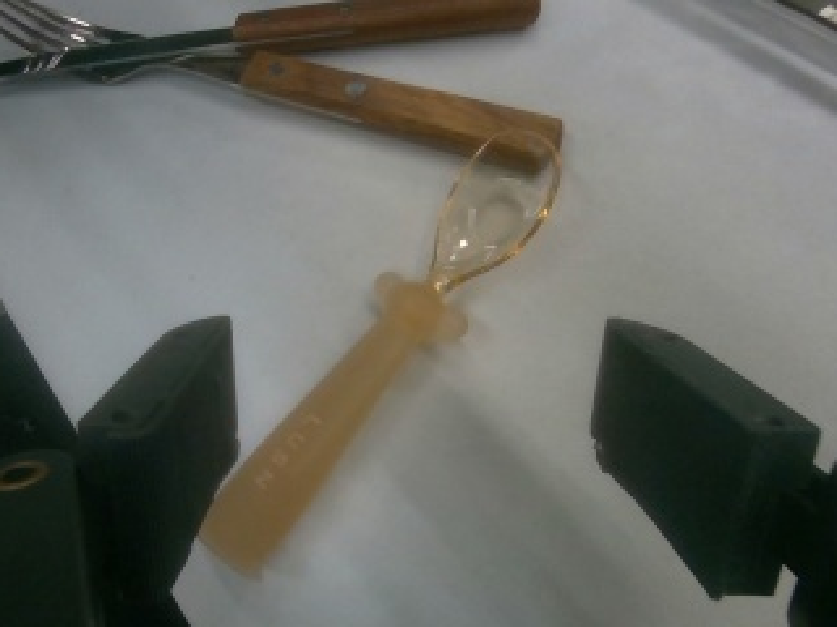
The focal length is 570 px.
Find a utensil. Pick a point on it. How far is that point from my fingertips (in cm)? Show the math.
Where the fingertips would meet: pixel (407, 347), depth ≈ 11.2 cm
Utensil: pixel (500, 197), depth ≈ 16.1 cm
Ahead = object depth - fingertip depth = 16.1 - 11.2 = 4.9 cm
Right of the fingertips ≈ 3.0 cm
Down from the fingertips ≈ -4.0 cm
Straight-line distance = √(ahead² + right² + down²) = √(4.9² + 3.0² + (-4.0)²) = 7.0 cm
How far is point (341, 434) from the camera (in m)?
0.129
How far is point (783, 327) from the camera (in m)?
0.139
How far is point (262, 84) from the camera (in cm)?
17.6
